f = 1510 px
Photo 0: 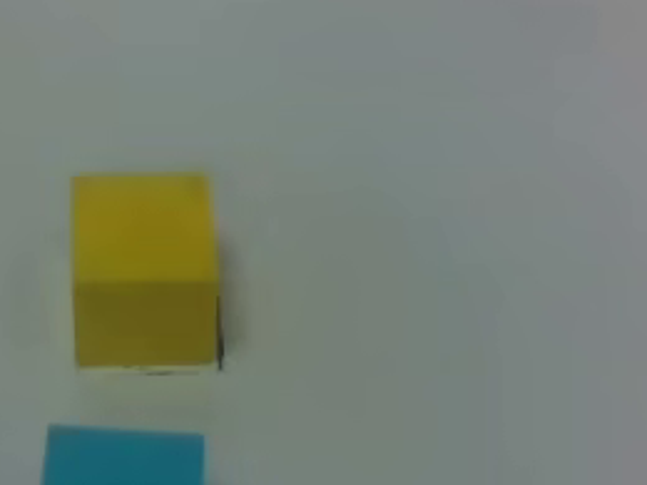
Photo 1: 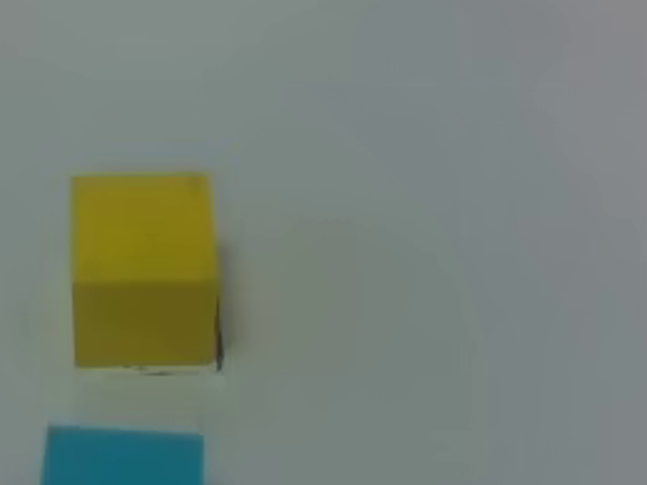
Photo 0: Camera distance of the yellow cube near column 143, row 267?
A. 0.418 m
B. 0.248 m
A

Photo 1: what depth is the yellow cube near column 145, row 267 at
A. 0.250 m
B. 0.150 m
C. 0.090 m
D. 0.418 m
D

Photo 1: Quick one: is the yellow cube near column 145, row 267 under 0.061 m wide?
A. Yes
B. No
A

